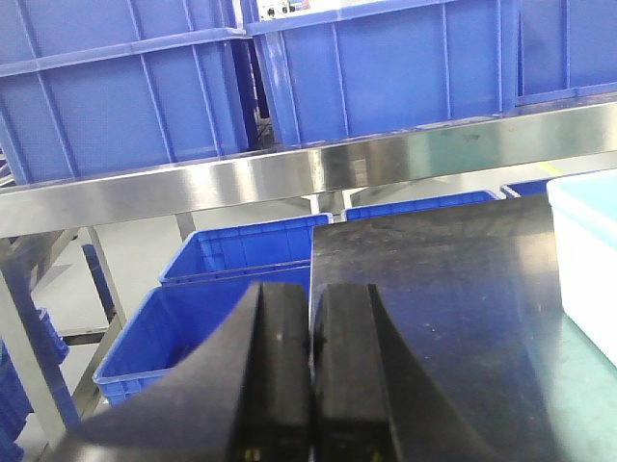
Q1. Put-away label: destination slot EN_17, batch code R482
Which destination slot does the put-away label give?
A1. Slot EN_17

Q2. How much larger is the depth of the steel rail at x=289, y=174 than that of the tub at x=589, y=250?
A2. roughly 282 mm

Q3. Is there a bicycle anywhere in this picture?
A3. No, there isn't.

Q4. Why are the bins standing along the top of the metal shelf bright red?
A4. The bins along the top of the metal shelf are actually blue.

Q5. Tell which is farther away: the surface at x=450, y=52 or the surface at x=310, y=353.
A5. the surface at x=450, y=52

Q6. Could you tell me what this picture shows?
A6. Dark gripper fingers reach over a dark surface with a white container at the right, while blue bins sit on and below a metal shelf behind it.

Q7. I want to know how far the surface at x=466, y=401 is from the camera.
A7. roughly 303 mm

